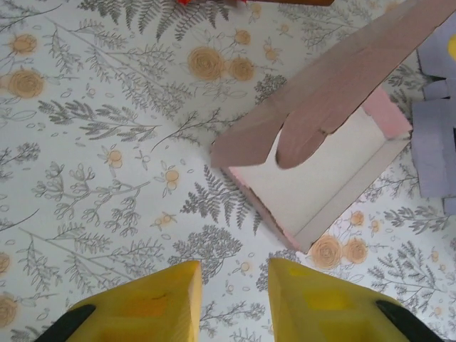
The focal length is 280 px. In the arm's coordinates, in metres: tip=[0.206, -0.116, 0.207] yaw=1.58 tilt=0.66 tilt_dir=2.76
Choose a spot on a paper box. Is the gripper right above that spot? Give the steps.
Paper box: at (306, 152)
Spot straight below the gripper: (179, 234)
Gap right in the picture ≈ 0.041 m
Gap up in the picture ≈ 0.047 m
Picture right, in the arm's axes = (cos(yaw), sin(yaw)) = (cos(1.58), sin(1.58)) = (-0.009, 1.000)
Picture up, in the arm's axes = (-sin(yaw), cos(yaw)) = (-1.000, -0.009)
Move = gap right × picture right + gap up × picture up = 0.041 × (-0.009, 1.000) + 0.047 × (-1.000, -0.009) = (-0.047, 0.041) m
New position = tip + move = (0.206, -0.116) + (-0.047, 0.041) = (0.159, -0.075) m
Length of the move = √((-0.047)² + 0.041²) = 0.062 m
Lined up (within 0.02 m)? 0.062 ≥ 0.02, so no
